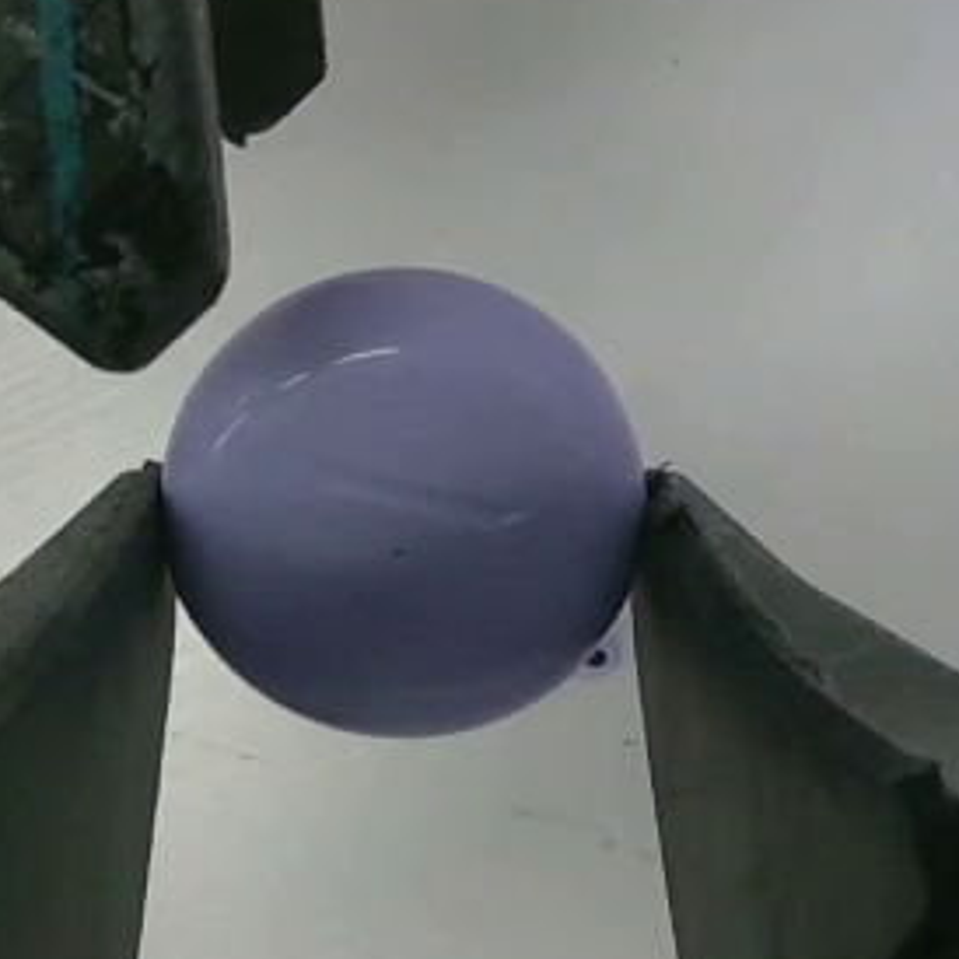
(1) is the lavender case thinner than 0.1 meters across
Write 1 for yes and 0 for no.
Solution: 1
